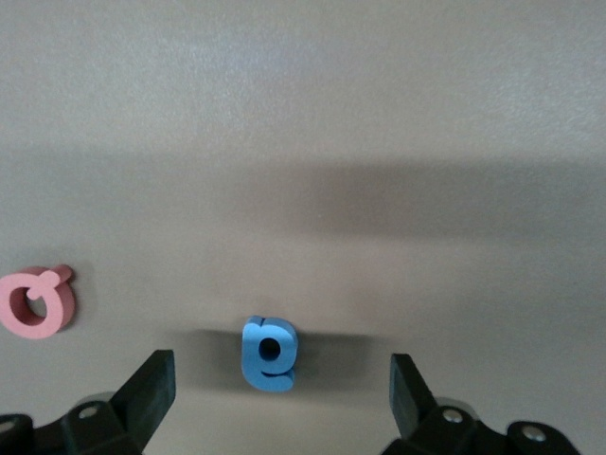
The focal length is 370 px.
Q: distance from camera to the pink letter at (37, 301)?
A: 6.6 in, roughly.
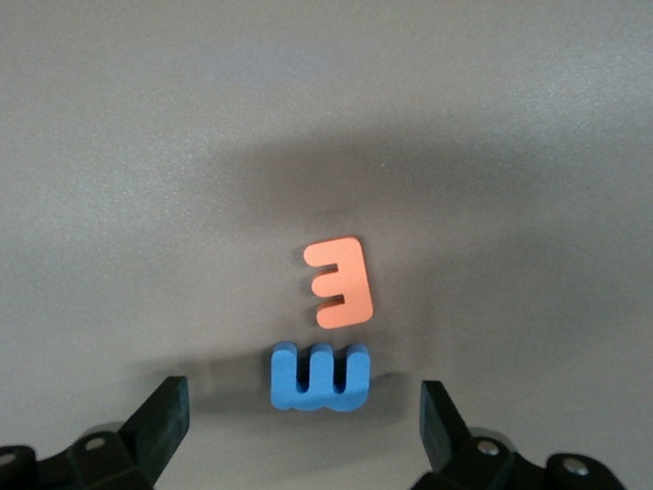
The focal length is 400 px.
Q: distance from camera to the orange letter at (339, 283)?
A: 5.6 in, roughly.
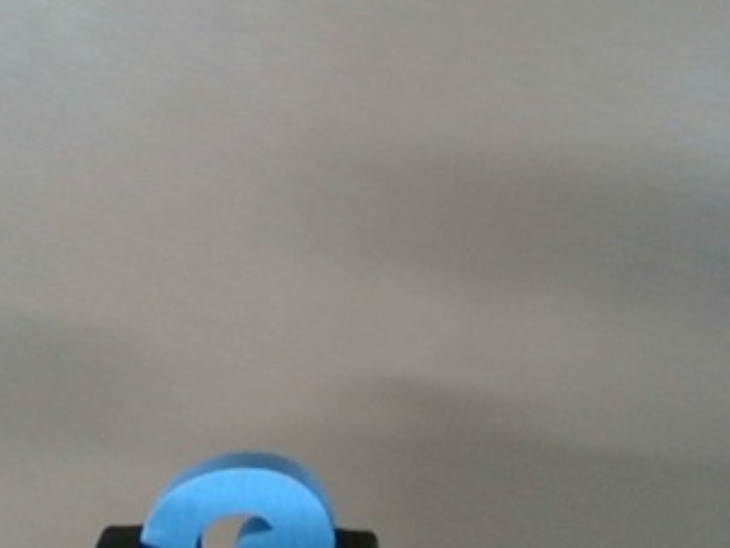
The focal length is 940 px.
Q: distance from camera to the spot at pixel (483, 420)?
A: 9.9 in, roughly.
